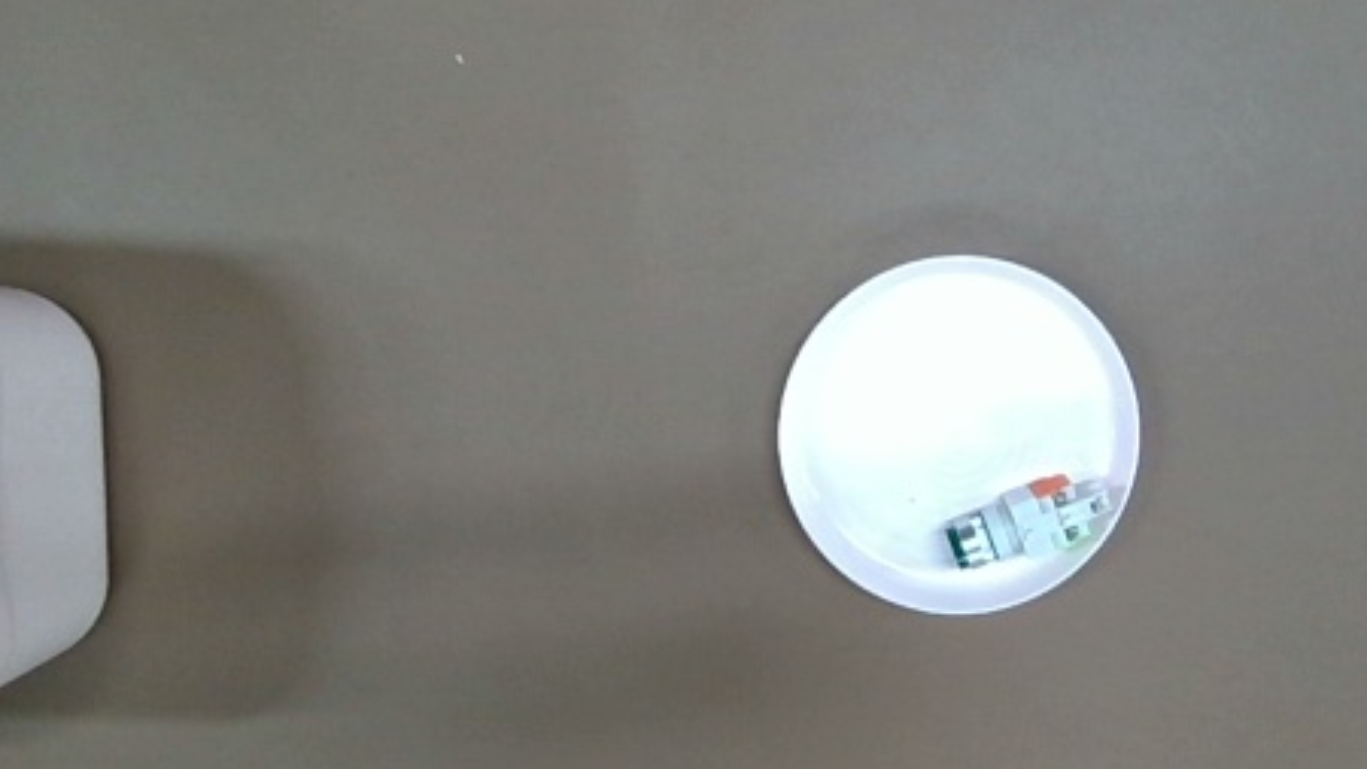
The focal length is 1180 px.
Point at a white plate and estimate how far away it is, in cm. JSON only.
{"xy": [958, 378], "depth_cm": 61.2}
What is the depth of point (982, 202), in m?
0.60
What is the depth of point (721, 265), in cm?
61.1
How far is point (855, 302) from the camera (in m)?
0.60
